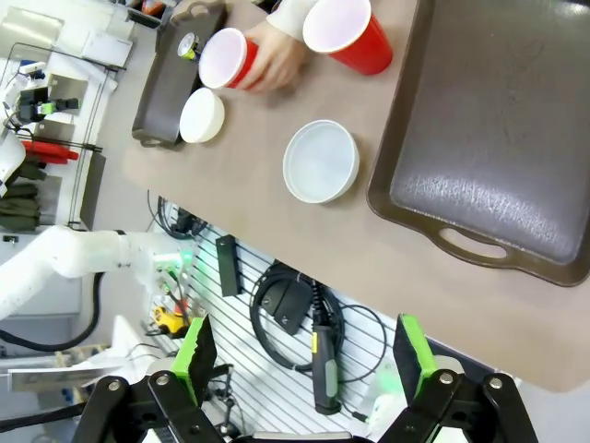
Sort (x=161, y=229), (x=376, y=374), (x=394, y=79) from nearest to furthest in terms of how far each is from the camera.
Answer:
1. (x=394, y=79)
2. (x=376, y=374)
3. (x=161, y=229)

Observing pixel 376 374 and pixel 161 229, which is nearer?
pixel 376 374

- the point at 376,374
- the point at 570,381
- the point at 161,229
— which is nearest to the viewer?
the point at 570,381

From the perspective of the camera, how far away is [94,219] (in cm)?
307.7

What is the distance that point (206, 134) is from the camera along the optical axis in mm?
601

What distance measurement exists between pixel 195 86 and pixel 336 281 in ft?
1.694

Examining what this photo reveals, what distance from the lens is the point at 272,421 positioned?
0.698 meters

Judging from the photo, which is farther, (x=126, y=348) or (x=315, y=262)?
(x=126, y=348)

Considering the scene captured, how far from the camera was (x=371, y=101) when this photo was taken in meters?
0.437

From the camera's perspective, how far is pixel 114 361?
32.48 inches

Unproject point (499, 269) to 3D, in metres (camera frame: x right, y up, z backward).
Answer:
(0.226, -0.047, -0.332)

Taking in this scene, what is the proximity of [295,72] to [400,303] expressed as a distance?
37.1cm

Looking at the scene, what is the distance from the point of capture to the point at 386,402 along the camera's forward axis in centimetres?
51.0

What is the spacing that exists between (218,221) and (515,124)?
0.511m

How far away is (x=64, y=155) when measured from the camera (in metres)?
2.823

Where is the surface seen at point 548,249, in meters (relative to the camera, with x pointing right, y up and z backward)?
(0.273, -0.023, -0.295)

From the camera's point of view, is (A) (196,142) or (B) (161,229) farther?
(B) (161,229)

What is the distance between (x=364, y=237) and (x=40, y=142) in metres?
3.639

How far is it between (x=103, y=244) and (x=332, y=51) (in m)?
0.673

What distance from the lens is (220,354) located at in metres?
0.813

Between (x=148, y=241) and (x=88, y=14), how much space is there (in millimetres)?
3257

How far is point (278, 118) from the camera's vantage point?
1.764ft

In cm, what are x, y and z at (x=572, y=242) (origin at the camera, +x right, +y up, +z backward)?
(29.7, -1.5, -27.7)
